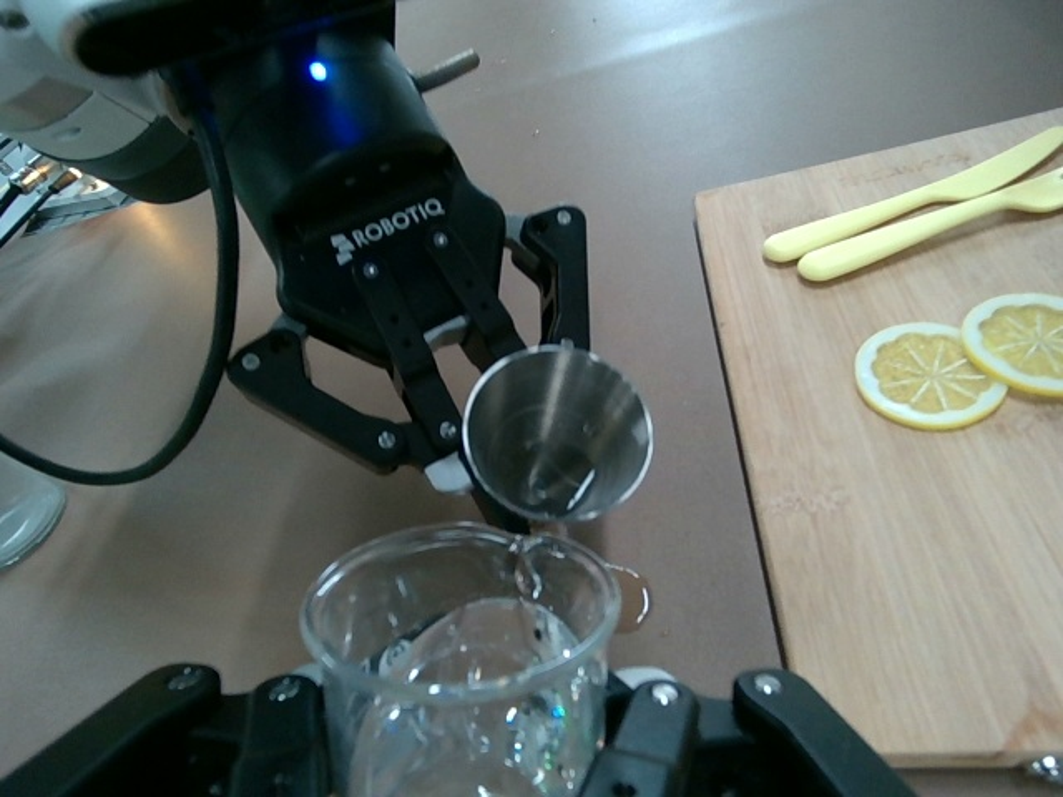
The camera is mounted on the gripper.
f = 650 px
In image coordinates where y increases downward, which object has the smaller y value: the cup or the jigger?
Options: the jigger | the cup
the jigger
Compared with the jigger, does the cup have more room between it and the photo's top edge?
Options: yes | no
yes
